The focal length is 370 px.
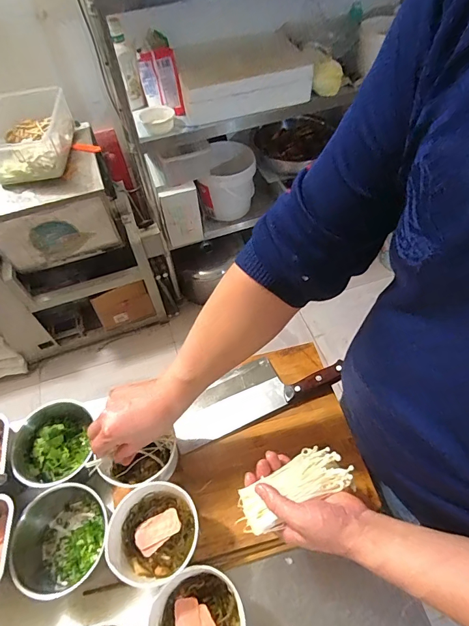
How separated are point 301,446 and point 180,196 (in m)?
1.031

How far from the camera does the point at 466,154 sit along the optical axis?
0.224 metres

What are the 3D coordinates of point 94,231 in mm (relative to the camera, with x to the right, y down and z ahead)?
(-496, -288, 1326)

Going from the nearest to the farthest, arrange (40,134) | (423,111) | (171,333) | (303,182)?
(423,111), (303,182), (40,134), (171,333)

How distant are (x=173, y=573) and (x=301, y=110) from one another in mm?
1363

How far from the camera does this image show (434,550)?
0.372 m

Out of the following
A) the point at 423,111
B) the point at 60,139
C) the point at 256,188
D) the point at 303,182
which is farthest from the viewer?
the point at 256,188

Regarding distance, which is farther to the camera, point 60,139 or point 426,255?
point 60,139

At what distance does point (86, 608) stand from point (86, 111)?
1.438m

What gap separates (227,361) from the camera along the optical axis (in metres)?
0.480

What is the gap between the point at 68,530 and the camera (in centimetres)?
58.5

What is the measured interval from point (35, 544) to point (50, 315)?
4.095 feet

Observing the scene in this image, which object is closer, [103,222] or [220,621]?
[220,621]

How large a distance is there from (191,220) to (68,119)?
1.699ft

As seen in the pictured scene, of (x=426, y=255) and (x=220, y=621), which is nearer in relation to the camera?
(x=426, y=255)

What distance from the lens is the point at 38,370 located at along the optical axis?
1.691m

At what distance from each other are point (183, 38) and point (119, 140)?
427mm

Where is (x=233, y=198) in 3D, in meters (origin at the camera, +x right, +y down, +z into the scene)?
(-0.004, -0.467, 1.525)

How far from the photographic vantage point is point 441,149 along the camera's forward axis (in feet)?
0.769

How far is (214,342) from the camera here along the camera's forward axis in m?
0.469

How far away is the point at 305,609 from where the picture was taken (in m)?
0.514

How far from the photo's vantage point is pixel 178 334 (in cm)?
179.4

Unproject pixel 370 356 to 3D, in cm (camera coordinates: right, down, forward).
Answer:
(14.0, 4.4, 38.4)
